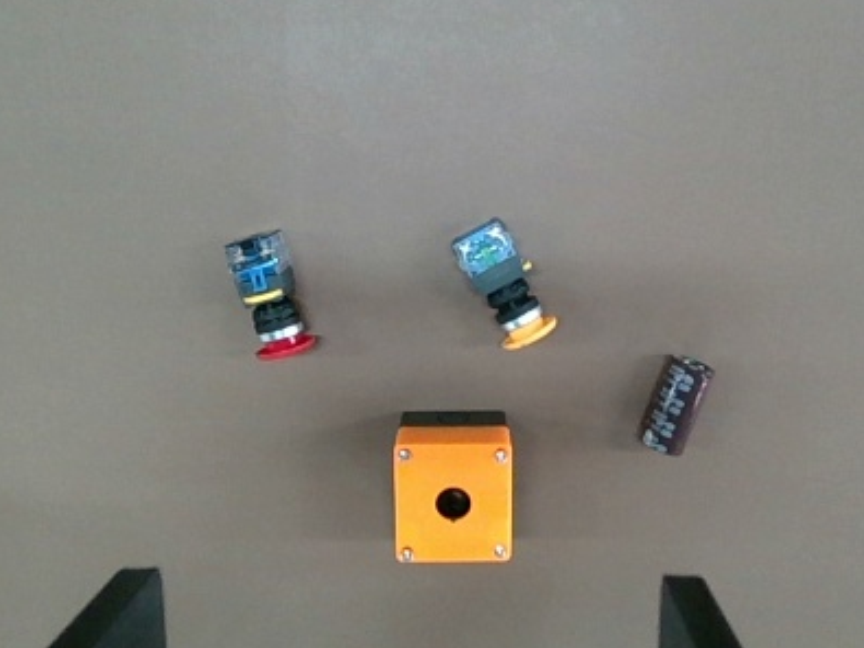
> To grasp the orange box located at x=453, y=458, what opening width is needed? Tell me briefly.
I'd estimate 7.1cm.
